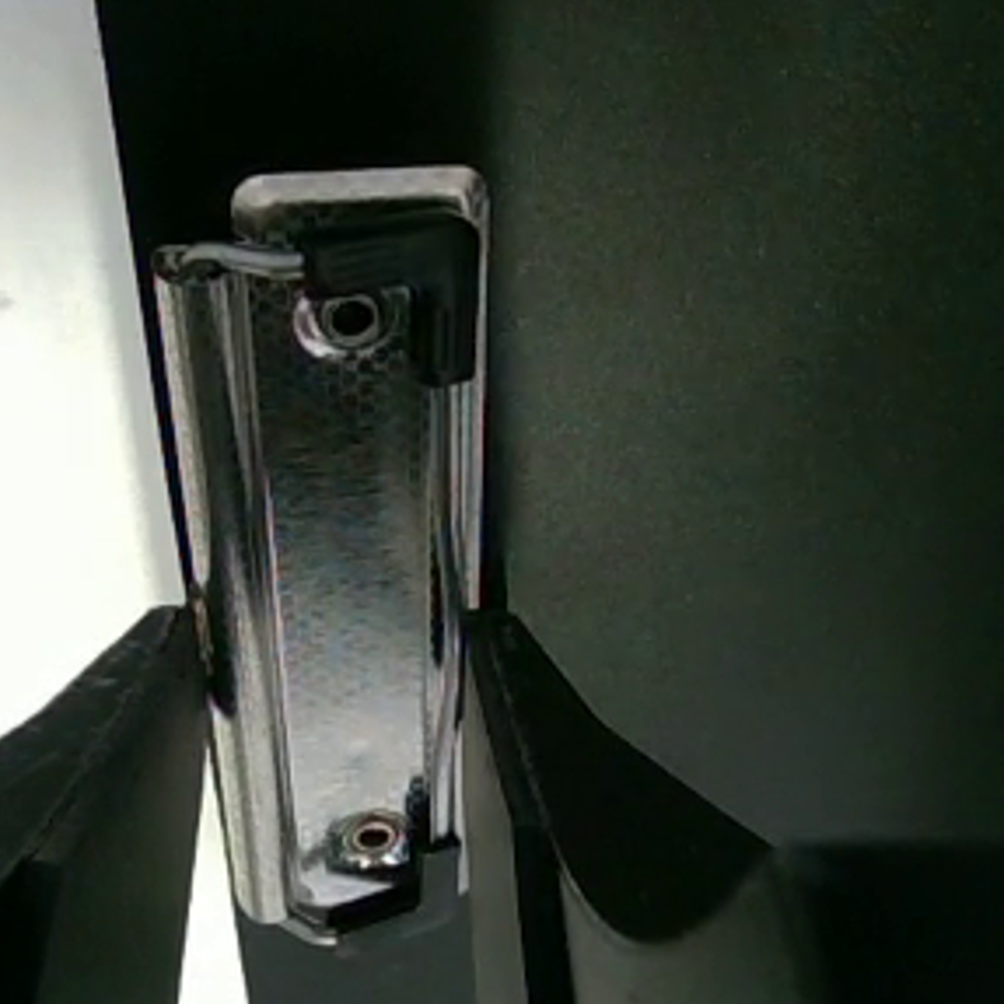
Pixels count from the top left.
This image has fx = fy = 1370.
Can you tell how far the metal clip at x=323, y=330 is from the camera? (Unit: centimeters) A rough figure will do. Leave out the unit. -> 12
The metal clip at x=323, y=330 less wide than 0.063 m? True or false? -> True
